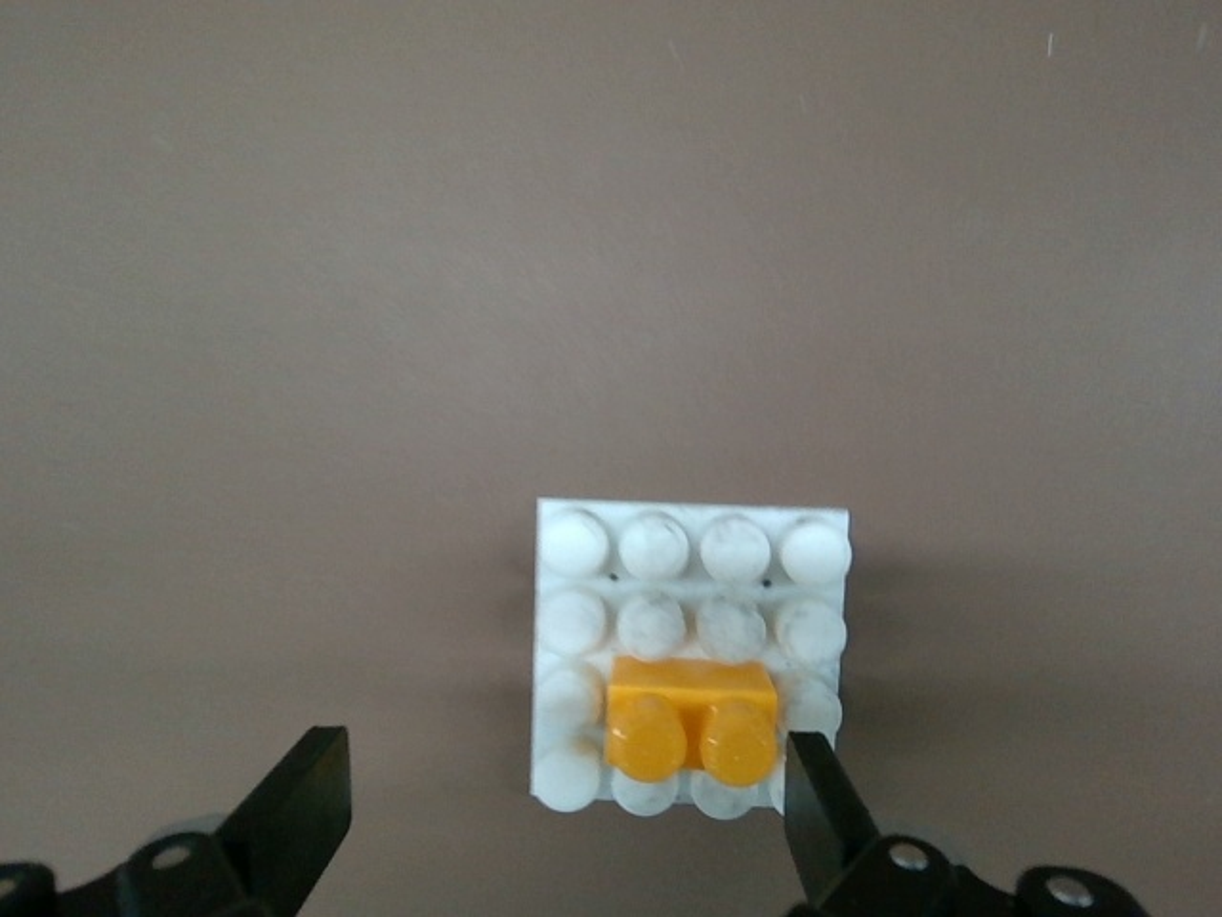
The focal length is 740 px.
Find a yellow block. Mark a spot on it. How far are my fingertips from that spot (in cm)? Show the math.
Where the fingertips would meet: at (570, 746), depth ≈ 16.4 cm
Yellow block: at (697, 715), depth ≈ 27.4 cm
Ahead = object depth - fingertip depth = 27.4 - 16.4 = 11.0 cm
Right of the fingertips ≈ 4.0 cm
Down from the fingertips ≈ 3.0 cm
Straight-line distance = sqrt(ahead^2 + right^2 + down^2) = sqrt(11.0^2 + 4.0^2 + 3.0^2) = 12.1 cm
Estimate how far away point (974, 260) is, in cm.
30.0
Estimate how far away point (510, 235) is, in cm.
30.5
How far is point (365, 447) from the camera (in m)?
0.313
